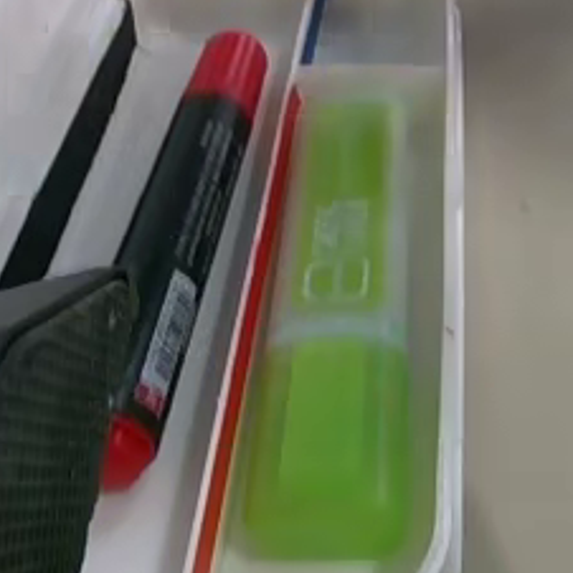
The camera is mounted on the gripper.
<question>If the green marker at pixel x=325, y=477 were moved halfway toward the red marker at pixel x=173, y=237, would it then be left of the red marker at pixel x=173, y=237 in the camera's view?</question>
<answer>no</answer>
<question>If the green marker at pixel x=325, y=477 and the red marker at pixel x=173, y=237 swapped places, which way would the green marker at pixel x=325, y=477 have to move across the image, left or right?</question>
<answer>left</answer>
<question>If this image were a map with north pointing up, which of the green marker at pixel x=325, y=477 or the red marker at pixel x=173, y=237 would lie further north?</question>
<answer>the red marker</answer>
